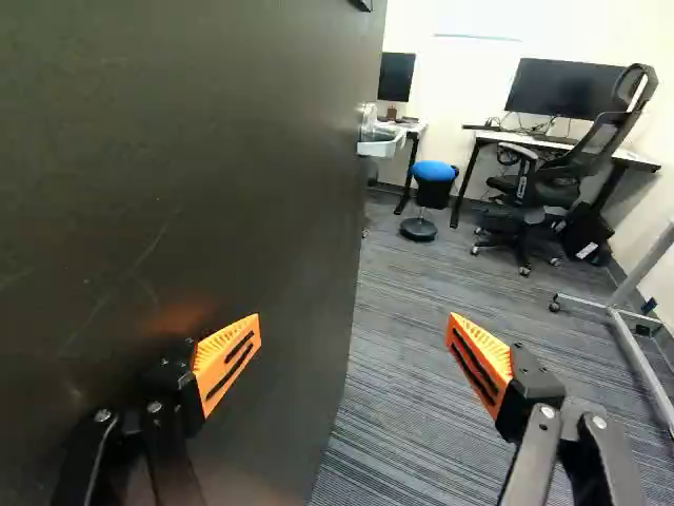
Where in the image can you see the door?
(179, 159)

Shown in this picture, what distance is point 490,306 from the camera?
152.1 cm

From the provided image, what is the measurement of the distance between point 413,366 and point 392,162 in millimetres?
2293

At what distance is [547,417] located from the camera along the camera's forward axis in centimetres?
10.1

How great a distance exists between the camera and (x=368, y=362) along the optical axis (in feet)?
3.87

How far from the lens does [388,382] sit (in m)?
1.11

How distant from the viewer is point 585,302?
4.814ft

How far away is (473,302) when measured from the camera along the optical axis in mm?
1544

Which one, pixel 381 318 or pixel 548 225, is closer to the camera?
pixel 381 318

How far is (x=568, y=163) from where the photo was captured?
1455mm

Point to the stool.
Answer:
(432, 185)

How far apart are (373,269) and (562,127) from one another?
2003 millimetres

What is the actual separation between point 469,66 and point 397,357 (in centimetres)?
244.6

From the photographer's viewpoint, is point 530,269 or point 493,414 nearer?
point 493,414

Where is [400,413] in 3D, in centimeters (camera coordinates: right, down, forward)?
(21.8, 59.8, 100.3)

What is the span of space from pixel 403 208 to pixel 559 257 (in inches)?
53.99

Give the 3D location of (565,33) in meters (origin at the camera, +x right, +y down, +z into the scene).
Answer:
(1.649, -1.741, 1.812)

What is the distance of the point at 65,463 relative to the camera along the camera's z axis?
8.1 centimetres

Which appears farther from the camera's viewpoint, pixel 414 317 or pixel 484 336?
pixel 414 317
